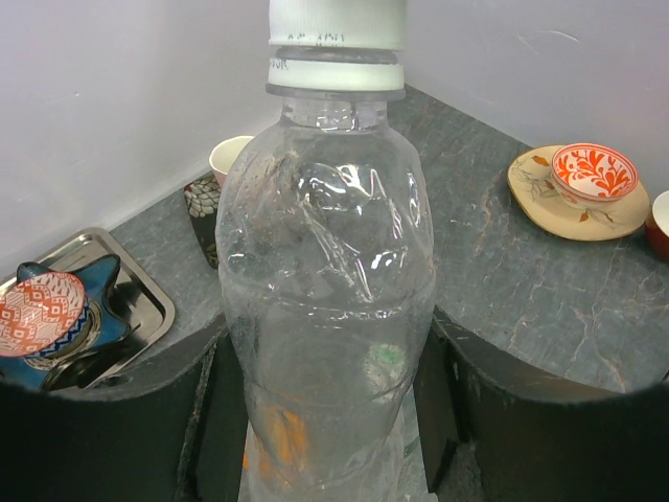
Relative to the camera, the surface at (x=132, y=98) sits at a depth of 0.599 metres.
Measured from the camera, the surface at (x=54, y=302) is 0.549 metres away.
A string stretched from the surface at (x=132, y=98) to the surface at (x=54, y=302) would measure 0.310 metres.
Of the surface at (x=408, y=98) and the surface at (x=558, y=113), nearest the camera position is the surface at (x=558, y=113).
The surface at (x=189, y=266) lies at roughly 0.608 metres from the camera.
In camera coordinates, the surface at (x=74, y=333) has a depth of 0.496 metres.
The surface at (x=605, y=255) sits 0.575 metres from the camera.
